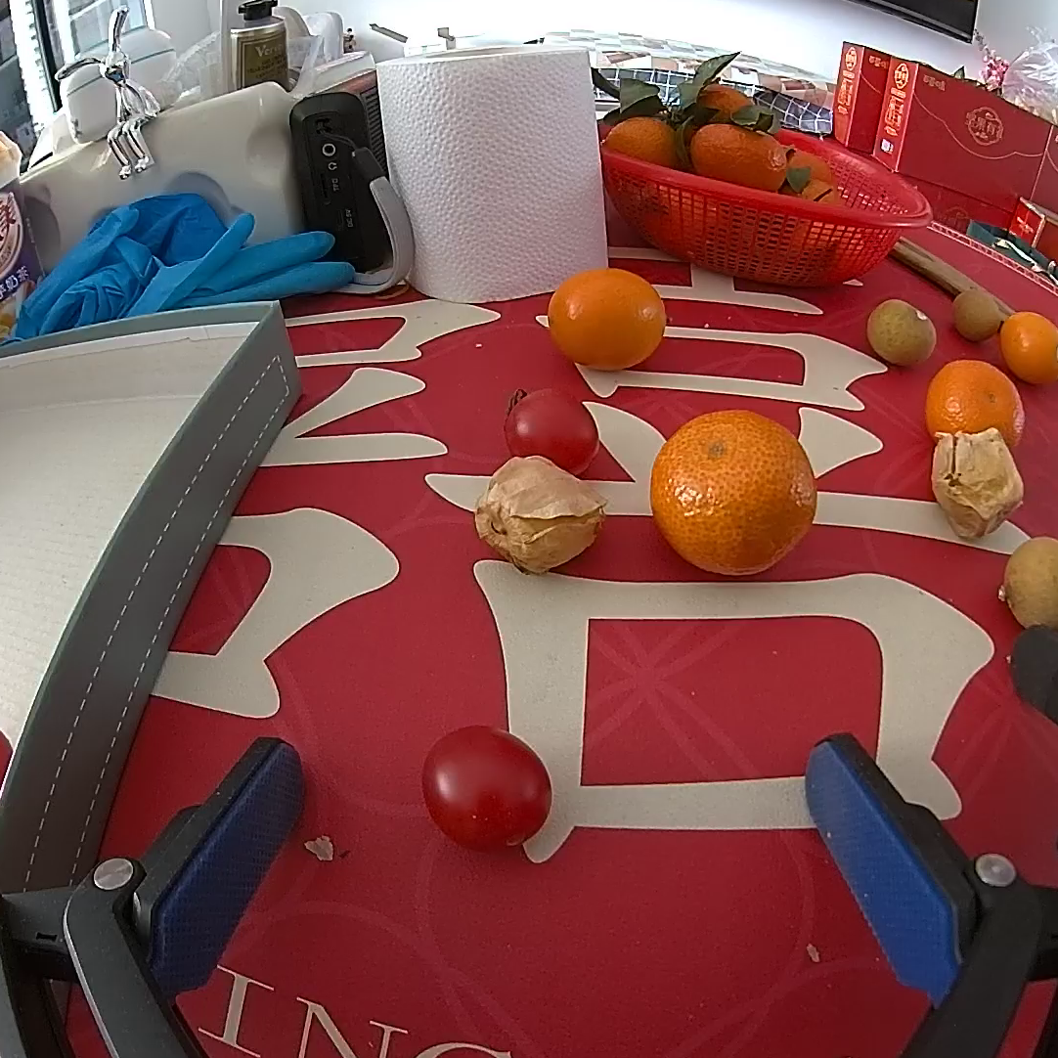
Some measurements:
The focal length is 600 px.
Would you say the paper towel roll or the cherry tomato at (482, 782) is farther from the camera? The paper towel roll
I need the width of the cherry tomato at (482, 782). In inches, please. 0.9 inches
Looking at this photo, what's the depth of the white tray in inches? 5.8 inches
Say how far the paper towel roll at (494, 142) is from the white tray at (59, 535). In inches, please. 7.7 inches
